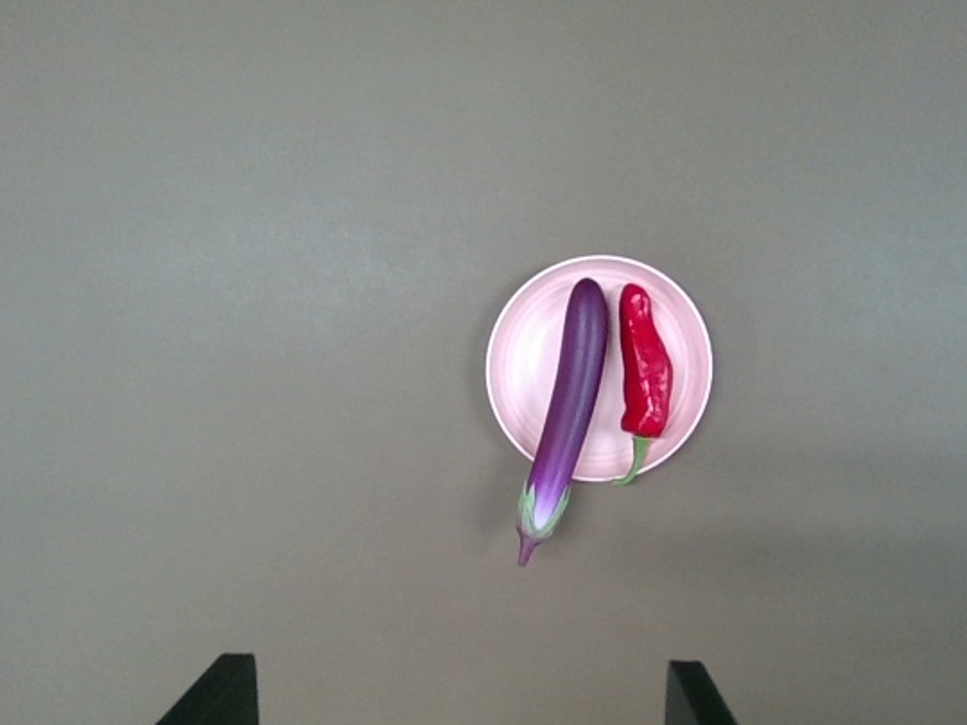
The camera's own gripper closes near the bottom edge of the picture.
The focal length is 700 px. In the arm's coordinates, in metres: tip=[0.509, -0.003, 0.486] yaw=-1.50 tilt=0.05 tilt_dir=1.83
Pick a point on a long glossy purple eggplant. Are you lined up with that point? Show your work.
Long glossy purple eggplant: at (542, 503)
Spot straight below the gripper: (520, 454)
Gap right in the image ≈ 0.020 m
Gap up in the image ≈ -0.032 m
Image right, in the arm's axes = (cos(yaw), sin(yaw)) = (cos(-1.50), sin(-1.50)) = (0.071, -0.997)
Image up, in the arm's axes = (-sin(yaw), cos(yaw)) = (0.997, 0.071)
Move = gap right × image right + gap up × image up = 0.020 × (0.071, -0.997) + (-0.032) × (0.997, 0.071) = (-0.030, -0.022) m
New position = tip + move = (0.509, -0.003) + (-0.030, -0.022) = (0.479, -0.025) m
Length of the move = √((-0.030)² + (-0.022)²) = 0.037 m
Lined up (within 0.02 m)? 0.037 ≥ 0.02, so no
